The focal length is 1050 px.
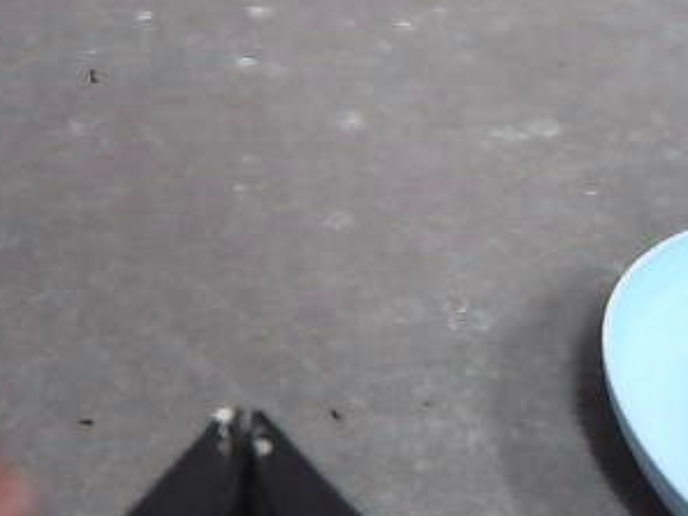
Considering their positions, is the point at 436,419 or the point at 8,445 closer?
the point at 8,445

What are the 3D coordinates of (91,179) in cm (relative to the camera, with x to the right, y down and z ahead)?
(-10.4, -3.2, 42.4)

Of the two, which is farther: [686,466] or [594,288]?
[594,288]

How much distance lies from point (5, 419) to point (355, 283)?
132mm

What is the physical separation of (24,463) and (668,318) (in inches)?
8.21

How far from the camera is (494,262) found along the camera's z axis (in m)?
0.393

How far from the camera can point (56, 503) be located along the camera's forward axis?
0.914 feet

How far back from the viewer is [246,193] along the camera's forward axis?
16.67 inches

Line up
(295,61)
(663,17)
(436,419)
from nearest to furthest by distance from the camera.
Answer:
(436,419), (295,61), (663,17)

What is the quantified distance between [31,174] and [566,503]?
24.9 centimetres

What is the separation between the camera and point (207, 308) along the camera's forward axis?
0.355 m

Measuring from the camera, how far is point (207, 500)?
0.104 meters

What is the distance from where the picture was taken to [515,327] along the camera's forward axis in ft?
1.184

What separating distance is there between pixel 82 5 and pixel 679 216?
34.5 cm

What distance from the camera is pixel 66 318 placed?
0.346m

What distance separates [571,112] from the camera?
504 mm

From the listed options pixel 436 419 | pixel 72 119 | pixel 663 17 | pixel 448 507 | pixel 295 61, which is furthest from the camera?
pixel 663 17

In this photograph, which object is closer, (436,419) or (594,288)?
(436,419)

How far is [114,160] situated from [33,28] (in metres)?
0.161

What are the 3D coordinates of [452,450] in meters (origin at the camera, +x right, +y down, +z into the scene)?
(0.031, 0.055, 0.309)

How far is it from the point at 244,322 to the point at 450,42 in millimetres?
273

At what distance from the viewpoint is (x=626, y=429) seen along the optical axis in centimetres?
29.1

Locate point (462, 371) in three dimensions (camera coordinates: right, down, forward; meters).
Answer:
(0.037, 0.036, 0.338)
